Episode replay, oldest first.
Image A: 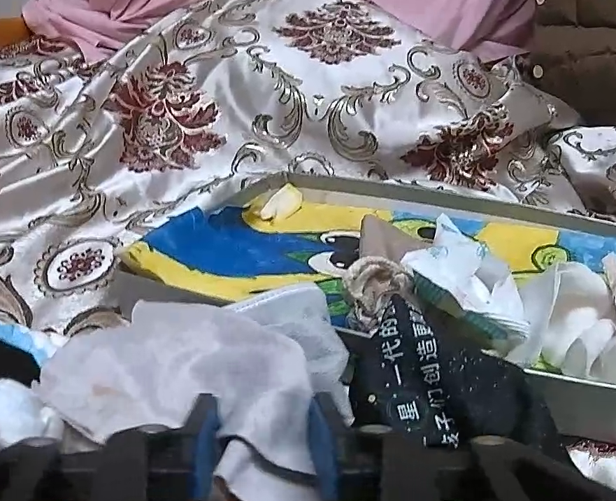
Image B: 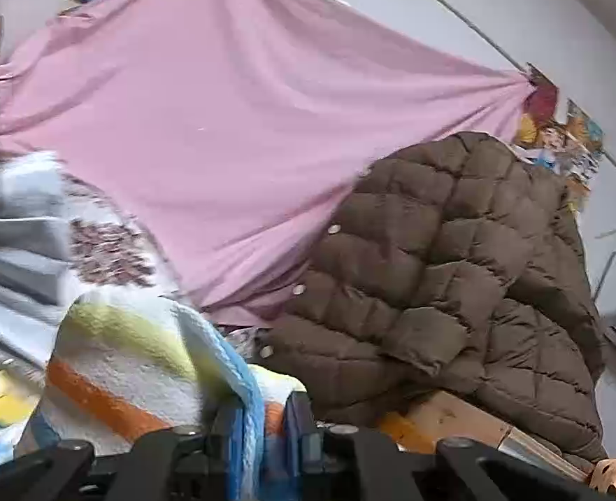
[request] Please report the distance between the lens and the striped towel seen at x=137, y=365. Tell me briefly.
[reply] About 0.123 meters.
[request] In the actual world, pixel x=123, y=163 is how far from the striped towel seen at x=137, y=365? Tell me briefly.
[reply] Around 1.055 meters.
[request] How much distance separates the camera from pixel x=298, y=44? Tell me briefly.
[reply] Approximately 1.307 meters.
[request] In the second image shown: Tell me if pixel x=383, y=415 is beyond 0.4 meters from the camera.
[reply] yes
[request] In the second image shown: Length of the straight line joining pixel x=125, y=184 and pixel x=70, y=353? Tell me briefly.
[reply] Around 1.028 meters.
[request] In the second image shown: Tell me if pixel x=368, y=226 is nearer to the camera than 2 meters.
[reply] yes
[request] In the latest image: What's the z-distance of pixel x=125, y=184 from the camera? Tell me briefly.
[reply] I'd estimate 1.084 meters.
